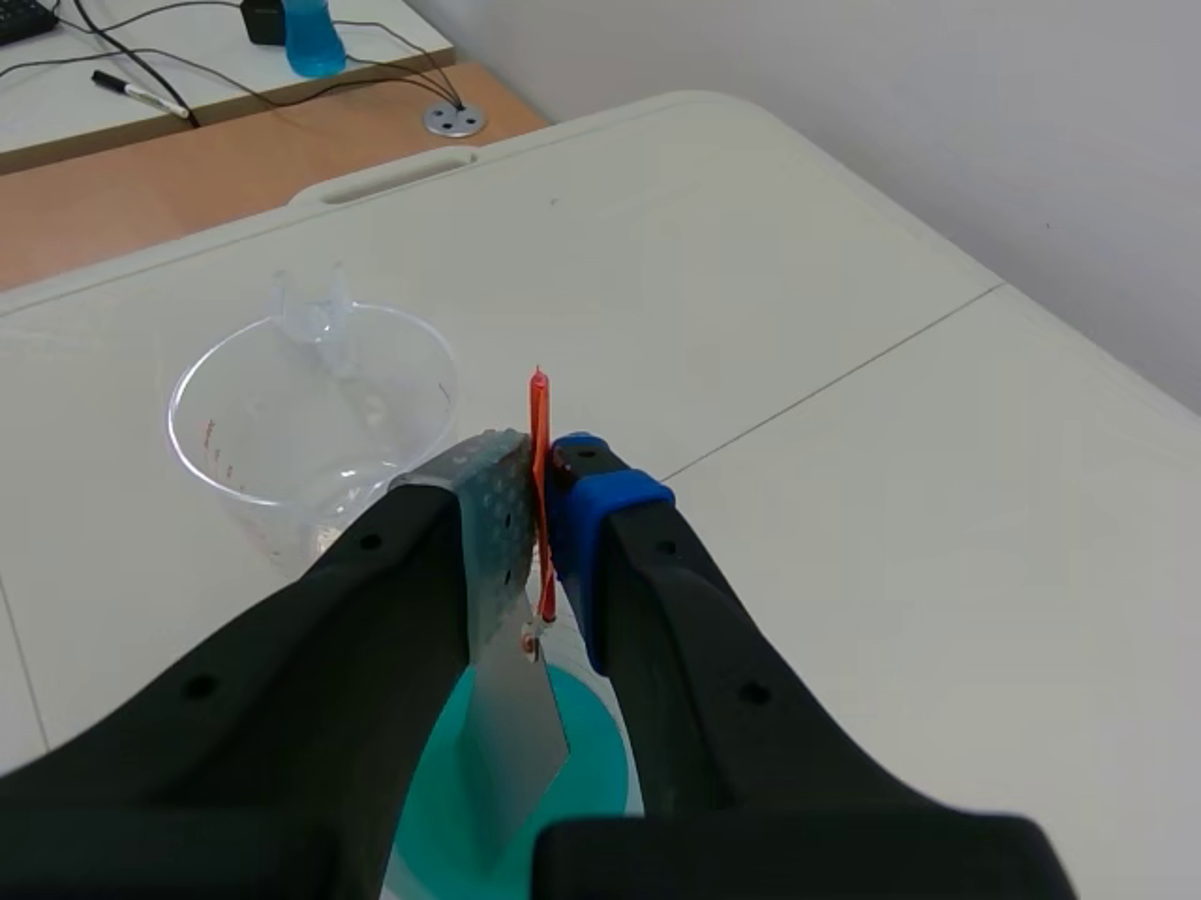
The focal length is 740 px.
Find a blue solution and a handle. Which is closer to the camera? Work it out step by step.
Blue solution: at (314, 47), depth: about 88.7 cm
Handle: at (410, 169), depth: about 48.6 cm
Depths: 48.6 < 88.7
Closer: handle
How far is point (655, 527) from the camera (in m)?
0.10
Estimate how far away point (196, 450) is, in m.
0.25
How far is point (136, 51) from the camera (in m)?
0.89
